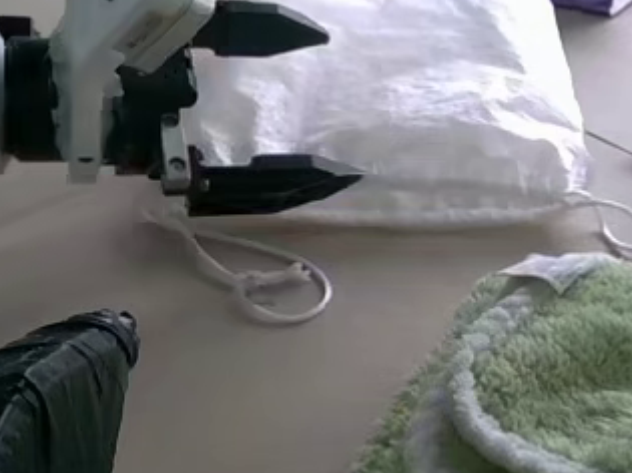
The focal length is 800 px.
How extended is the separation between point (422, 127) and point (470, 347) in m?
0.141

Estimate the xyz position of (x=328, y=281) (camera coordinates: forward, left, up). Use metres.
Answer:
(0.316, -0.005, -0.018)

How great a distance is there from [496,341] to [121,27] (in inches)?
5.87

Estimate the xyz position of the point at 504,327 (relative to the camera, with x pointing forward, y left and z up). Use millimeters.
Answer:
(233, -55, -27)

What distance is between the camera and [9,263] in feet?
1.089

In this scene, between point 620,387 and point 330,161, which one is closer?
point 620,387

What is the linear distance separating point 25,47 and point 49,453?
246 mm

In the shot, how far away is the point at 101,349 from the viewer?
0.293 feet

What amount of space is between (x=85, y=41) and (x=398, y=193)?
0.142 meters

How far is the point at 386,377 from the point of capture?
0.899ft

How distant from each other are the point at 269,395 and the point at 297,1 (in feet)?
0.727

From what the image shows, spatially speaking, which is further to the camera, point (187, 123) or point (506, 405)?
point (187, 123)

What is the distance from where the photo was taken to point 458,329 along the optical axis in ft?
0.823

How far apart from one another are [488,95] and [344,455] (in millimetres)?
182

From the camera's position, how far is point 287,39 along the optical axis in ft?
1.076

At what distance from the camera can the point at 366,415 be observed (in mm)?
259

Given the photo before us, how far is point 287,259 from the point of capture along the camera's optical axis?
13.11 inches

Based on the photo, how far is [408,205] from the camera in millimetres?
338

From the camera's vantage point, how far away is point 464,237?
0.344 metres

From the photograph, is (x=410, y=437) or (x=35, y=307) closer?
(x=410, y=437)

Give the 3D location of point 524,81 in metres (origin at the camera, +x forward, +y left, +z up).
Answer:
(0.361, -0.094, 0.070)
